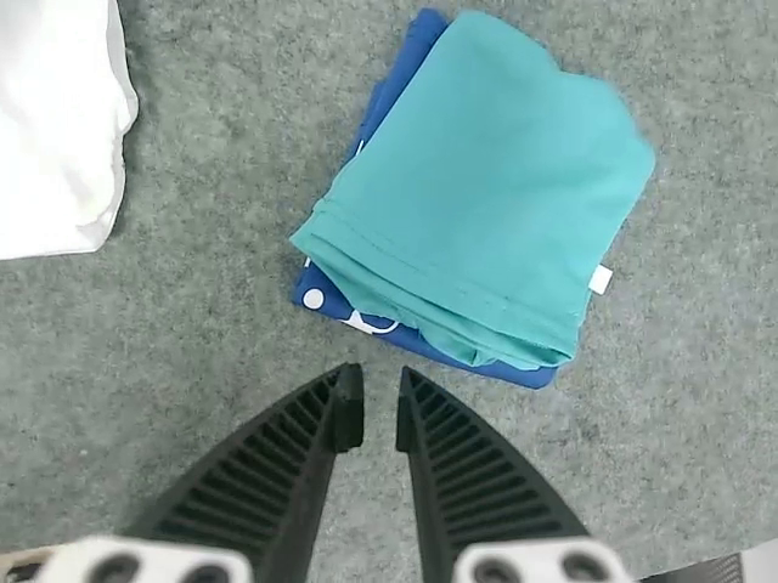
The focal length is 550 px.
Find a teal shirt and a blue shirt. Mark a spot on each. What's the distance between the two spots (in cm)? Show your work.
Teal shirt: pixel (486, 207), depth ≈ 27.5 cm
Blue shirt: pixel (401, 334), depth ≈ 28.7 cm
Offset in the image plane ≈ 7.7 cm
Depth offset = 28.7 - 27.5 = 1.2 cm
Distance = √(offset in the image plane² + depth offset²) = √(7.7² + 1.2²) = 7.8 cm
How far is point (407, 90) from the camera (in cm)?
27.2
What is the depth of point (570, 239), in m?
0.282
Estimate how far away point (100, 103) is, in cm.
25.2
